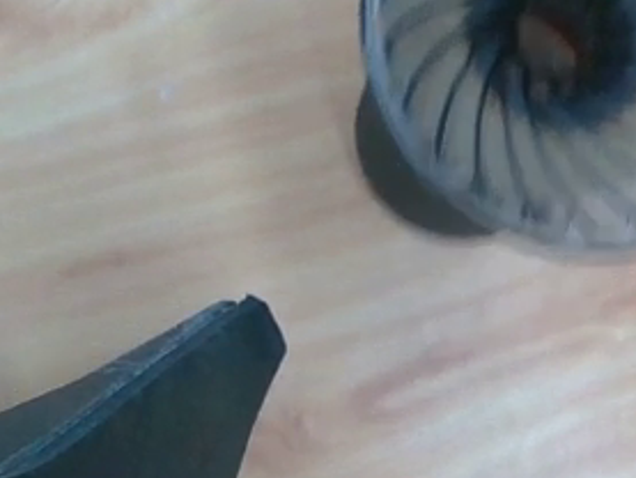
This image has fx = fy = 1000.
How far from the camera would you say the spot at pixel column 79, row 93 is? about 0.410 metres
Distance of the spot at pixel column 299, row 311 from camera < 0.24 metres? no
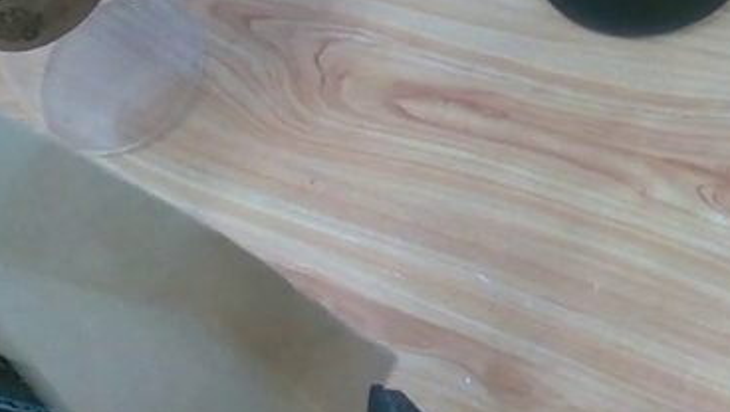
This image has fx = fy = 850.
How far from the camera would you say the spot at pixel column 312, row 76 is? about 0.385 metres
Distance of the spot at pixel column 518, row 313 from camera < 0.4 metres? yes
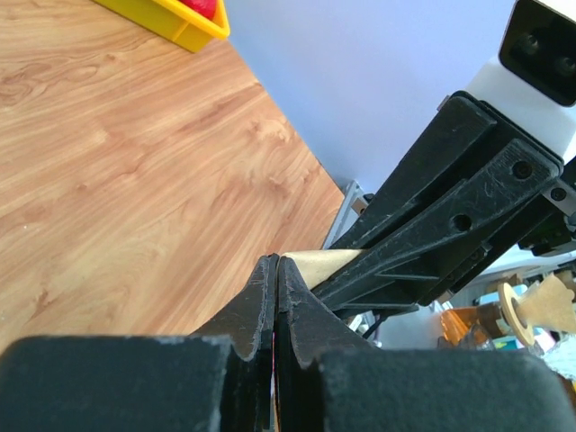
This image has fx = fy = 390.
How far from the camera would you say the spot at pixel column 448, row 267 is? about 0.195 metres
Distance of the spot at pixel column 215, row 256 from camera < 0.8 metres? yes
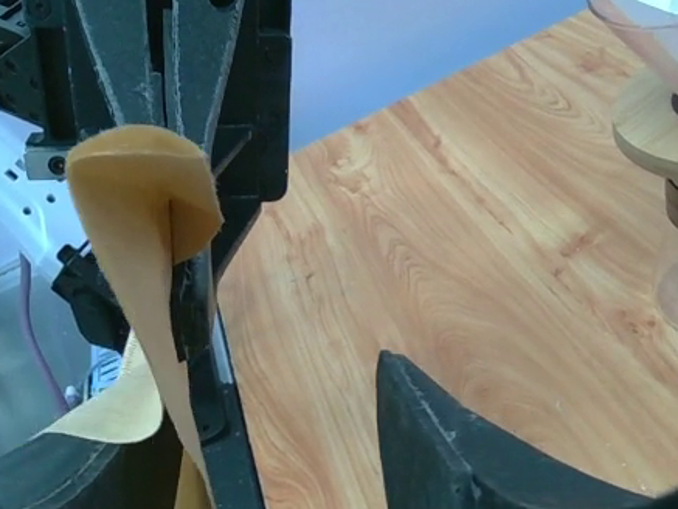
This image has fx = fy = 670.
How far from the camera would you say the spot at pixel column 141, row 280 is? about 0.107 metres
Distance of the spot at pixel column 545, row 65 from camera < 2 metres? yes
